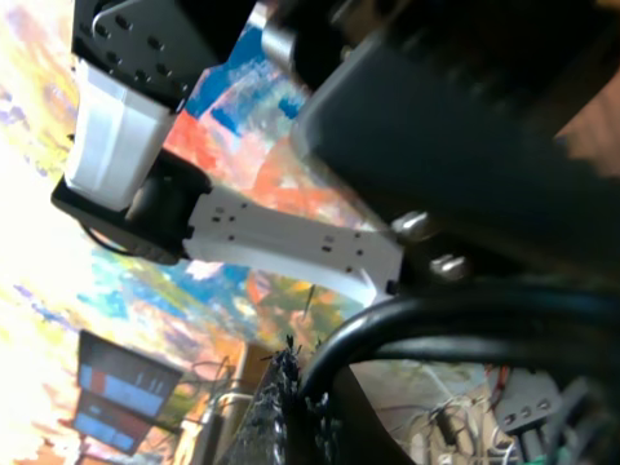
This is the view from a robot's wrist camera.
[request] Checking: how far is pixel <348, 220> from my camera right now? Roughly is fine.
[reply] Pixel <348, 220> sits about 1.1 meters away.
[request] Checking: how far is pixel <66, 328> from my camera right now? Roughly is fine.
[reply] Pixel <66, 328> sits about 1.7 meters away.
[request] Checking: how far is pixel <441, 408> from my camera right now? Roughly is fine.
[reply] Pixel <441, 408> sits about 1.7 meters away.
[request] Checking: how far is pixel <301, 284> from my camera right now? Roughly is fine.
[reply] Pixel <301, 284> sits about 1.3 meters away.
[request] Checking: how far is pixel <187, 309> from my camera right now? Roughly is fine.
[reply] Pixel <187, 309> sits about 1.5 meters away.
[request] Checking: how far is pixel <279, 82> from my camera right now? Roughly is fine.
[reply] Pixel <279, 82> sits about 0.9 meters away.
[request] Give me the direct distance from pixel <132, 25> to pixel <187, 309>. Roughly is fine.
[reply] About 1.4 meters apart.
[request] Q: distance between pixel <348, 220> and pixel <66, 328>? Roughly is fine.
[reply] Approximately 1.3 meters.
